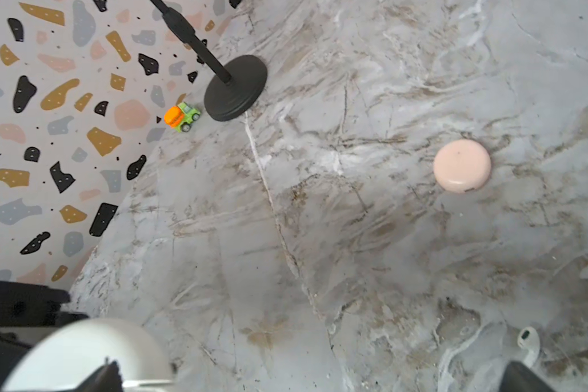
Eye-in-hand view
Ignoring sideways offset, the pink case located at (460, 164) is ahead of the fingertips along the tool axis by 25 cm.
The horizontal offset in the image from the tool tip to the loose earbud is 16 cm to the right.
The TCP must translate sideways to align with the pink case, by 14 cm to the right.
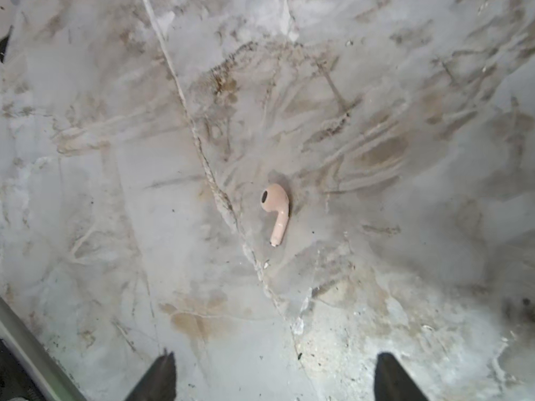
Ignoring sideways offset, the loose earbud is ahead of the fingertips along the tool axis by 11 cm.
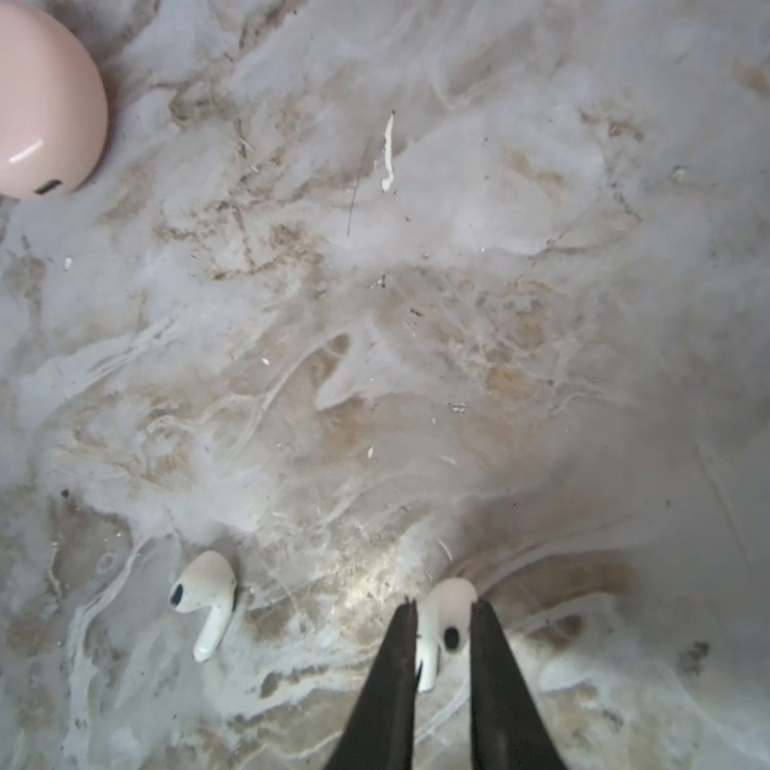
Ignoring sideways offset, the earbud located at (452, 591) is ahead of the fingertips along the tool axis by 2 cm.
